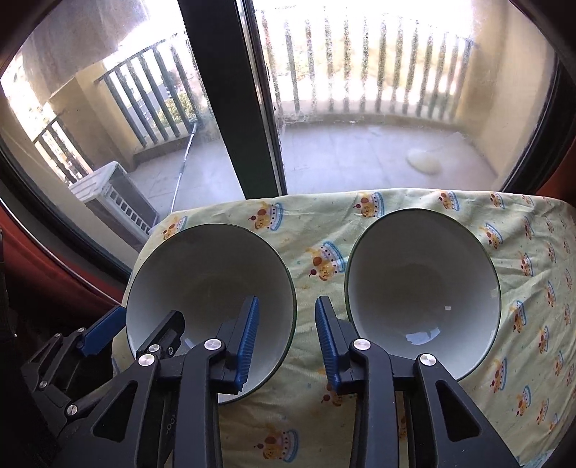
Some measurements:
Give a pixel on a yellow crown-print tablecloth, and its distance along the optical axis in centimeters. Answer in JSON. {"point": [317, 230], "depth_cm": 22.5}
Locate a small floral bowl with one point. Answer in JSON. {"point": null}
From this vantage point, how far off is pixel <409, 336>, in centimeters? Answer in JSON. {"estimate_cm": 13.8}
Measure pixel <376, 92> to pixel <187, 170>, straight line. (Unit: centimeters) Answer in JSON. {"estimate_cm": 151.1}
